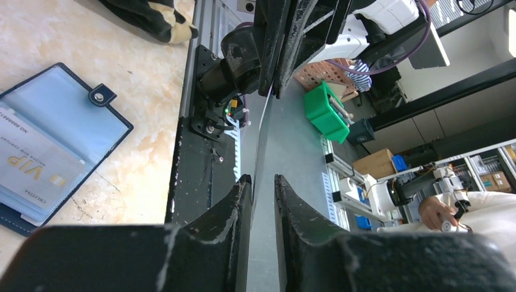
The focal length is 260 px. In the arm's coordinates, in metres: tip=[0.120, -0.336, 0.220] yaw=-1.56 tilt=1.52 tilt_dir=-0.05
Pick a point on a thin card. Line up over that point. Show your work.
Thin card: at (40, 170)
Where the gripper would land: (113, 247)
Error right in the picture ≈ -0.087 m
Error up in the picture ≈ 0.048 m
Picture right, in the arm's axes = (cos(yaw), sin(yaw)) = (cos(-1.56), sin(-1.56)) = (0.011, -1.000)
Picture up, in the arm's axes = (-sin(yaw), cos(yaw)) = (1.000, 0.011)
Move = error right × picture right + error up × picture up = -0.087 × (0.011, -1.000) + 0.048 × (1.000, 0.011) = (0.047, 0.088) m
Target = tip + move = (0.120, -0.336) + (0.047, 0.088) = (0.167, -0.248) m
Distance to move = √(0.047² + 0.088²) = 0.100 m
Lined up before moving (within 0.02 m)? 0.100 ≥ 0.02, so no
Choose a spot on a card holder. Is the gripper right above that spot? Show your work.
Card holder: at (63, 128)
Where the gripper would land: (113, 247)
Error right in the picture ≈ -0.088 m
Error up in the picture ≈ 0.097 m
Picture right, in the arm's axes = (cos(yaw), sin(yaw)) = (cos(-1.56), sin(-1.56)) = (0.011, -1.000)
Picture up, in the arm's axes = (-sin(yaw), cos(yaw)) = (1.000, 0.011)
Move = error right × picture right + error up × picture up = -0.088 × (0.011, -1.000) + 0.097 × (1.000, 0.011) = (0.096, 0.089) m
Target = tip + move = (0.120, -0.336) + (0.096, 0.089) = (0.216, -0.247) m
Distance to move = √(0.096² + 0.089²) = 0.131 m
Lined up (within 0.02 m)? 0.131 ≥ 0.02, so no
